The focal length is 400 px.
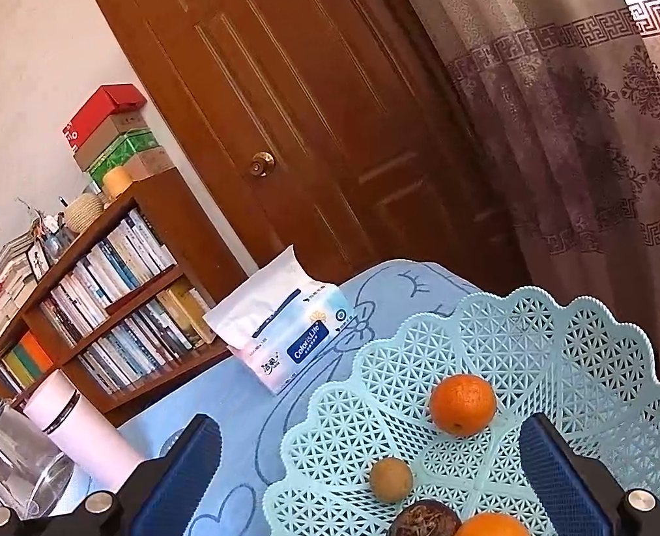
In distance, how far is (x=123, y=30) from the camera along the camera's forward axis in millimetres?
1028

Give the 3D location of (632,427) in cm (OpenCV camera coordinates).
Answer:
(13.9, 7.1, 13.4)

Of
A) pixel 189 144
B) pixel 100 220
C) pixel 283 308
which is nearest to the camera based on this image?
pixel 283 308

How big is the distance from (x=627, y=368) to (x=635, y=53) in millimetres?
635

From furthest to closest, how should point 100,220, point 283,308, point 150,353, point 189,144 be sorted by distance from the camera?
point 150,353 → point 189,144 → point 100,220 → point 283,308

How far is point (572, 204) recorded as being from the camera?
26.05 inches

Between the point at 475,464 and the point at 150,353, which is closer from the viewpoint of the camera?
the point at 475,464

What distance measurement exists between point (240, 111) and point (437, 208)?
2.149 feet

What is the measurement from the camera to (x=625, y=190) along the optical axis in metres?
0.612

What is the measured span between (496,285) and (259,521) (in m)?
1.141

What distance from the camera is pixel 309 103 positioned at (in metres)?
1.086

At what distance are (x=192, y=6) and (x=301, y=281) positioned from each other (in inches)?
41.84

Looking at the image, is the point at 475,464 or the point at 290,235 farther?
the point at 290,235

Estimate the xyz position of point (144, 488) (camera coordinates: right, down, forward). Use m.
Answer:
(-0.044, 0.049, 0.075)

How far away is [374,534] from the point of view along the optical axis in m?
0.191

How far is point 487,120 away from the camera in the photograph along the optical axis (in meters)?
0.773

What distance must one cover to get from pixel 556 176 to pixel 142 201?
3.235ft

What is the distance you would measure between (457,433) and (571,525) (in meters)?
0.155

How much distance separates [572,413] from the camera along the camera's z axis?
0.597 ft

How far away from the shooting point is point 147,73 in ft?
3.556

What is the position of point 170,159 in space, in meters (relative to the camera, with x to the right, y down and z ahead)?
(-0.515, -0.354, 1.190)

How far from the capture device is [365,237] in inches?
47.96
